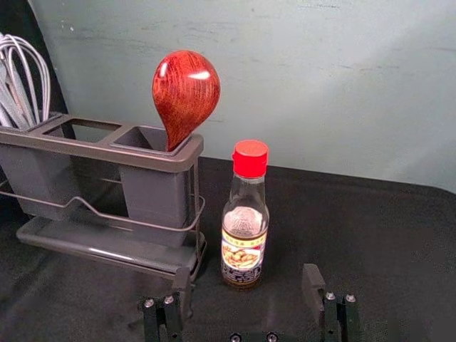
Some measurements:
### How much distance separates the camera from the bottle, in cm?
26.6

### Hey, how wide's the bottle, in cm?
4.3

